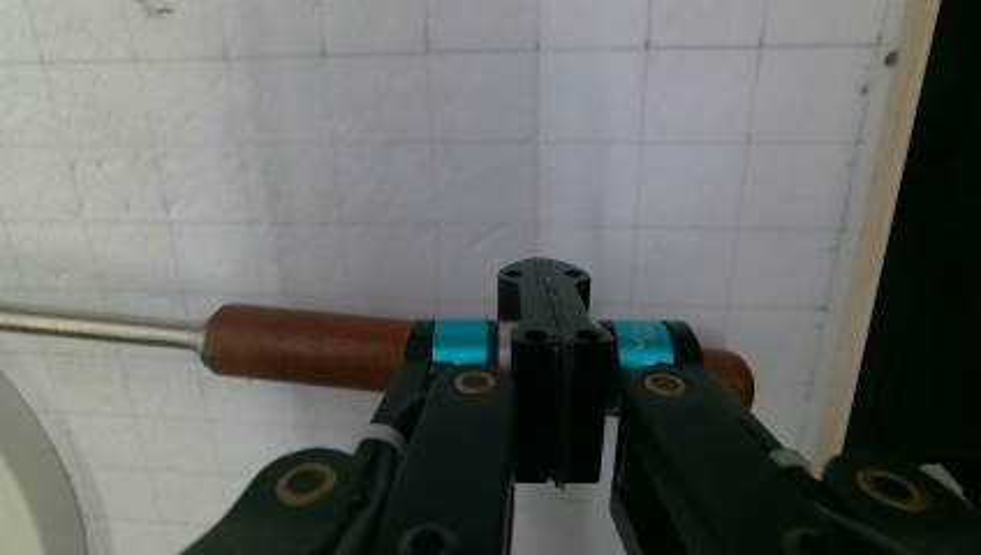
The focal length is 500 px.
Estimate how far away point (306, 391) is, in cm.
14.0
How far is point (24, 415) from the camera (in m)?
0.150
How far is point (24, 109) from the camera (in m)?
0.124
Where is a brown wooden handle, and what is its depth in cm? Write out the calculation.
Pixel: (267, 343)
Opposite edges: (302, 383), (308, 314)
Size in pixels = √((308 − 302)² + (383 − 314)²) = 69 px
Physical size ≈ 1.6 cm
Distance from the camera = focal length × physical size ÷ size in pixels = 500 × 1.6 ÷ 69 = 11.6 cm
